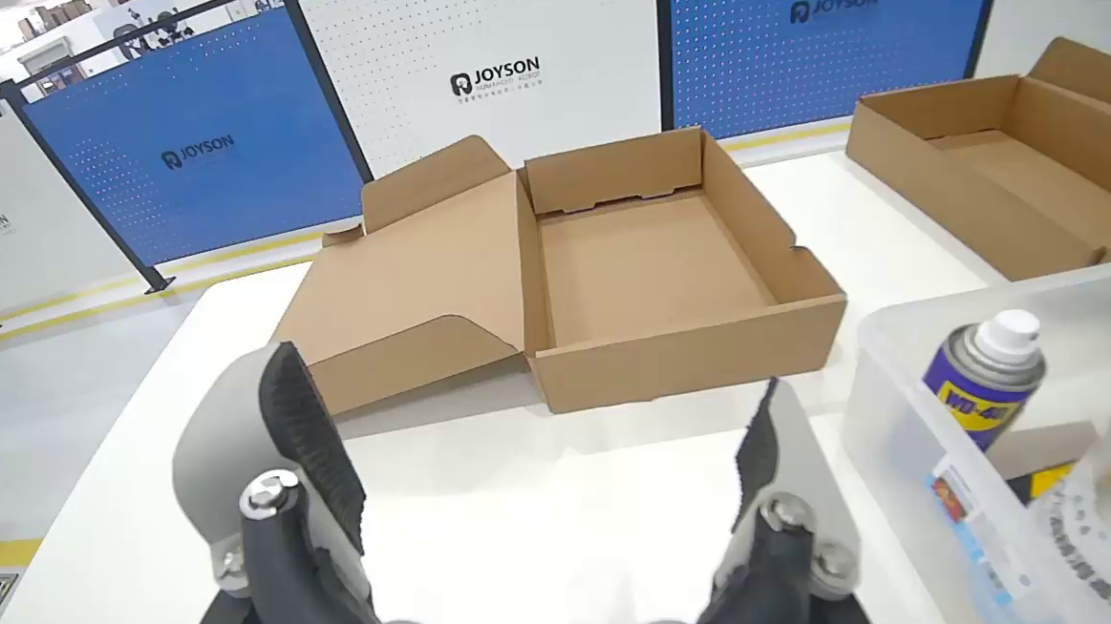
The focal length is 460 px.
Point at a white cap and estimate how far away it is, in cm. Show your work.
Location: (1008, 338)
Edges: (1006, 310), (1006, 364)
Apparent span = 364 - 310 = 54 px
Actual span ~ 2.4 cm
Distance from the camera = focal length * actual span / apparent span = 460 * 2.4 / 54 = 20.4 cm
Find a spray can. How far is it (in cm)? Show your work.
Location: (987, 369)
Edges: (953, 332), (1027, 400)
Apparent span = sqrt((1027 - 953)**2 + (400 - 332)**2) = 100 px
Actual span ~ 4.3 cm
Distance from the camera = focal length * actual span / apparent span = 460 * 4.3 / 100 = 19.8 cm
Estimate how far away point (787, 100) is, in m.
2.175
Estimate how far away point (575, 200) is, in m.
0.543
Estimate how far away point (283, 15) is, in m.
1.840
